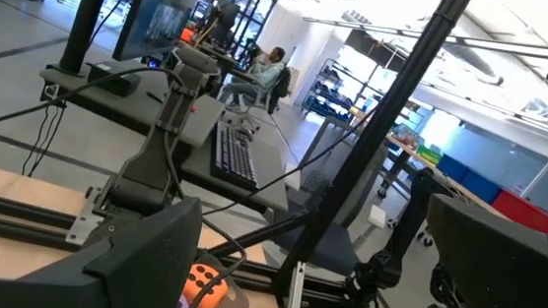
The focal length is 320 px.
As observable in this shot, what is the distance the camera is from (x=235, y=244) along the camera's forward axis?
0.658 m

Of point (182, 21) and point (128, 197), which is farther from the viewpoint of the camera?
point (182, 21)

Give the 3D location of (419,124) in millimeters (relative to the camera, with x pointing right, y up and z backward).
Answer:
(2369, 482, -5111)

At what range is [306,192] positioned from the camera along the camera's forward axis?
1.938 m

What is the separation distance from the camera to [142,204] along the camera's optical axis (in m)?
0.392

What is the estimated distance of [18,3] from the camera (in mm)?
4563

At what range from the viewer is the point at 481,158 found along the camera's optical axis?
477.2 centimetres

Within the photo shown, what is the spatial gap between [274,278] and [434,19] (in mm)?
626

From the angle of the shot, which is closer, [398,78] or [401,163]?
[398,78]

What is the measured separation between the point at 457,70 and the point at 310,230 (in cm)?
508.2

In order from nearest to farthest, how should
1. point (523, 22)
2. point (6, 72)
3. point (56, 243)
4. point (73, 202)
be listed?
point (56, 243) → point (73, 202) → point (6, 72) → point (523, 22)

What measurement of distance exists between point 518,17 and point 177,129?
4.558 meters

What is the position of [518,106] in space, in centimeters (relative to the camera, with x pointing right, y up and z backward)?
(362.1, 69.9, -455.9)

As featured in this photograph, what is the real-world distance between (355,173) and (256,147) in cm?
73.5

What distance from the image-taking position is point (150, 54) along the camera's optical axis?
1012 millimetres

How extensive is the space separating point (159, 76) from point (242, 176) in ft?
1.974

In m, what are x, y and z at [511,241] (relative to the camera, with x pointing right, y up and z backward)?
(0.054, -0.020, -0.071)

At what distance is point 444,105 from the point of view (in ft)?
16.312

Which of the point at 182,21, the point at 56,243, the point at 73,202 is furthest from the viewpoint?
the point at 182,21

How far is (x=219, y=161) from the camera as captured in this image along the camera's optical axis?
988 millimetres

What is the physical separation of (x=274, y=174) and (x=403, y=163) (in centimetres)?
360.6

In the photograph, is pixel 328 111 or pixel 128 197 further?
pixel 328 111

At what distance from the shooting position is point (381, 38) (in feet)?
15.477
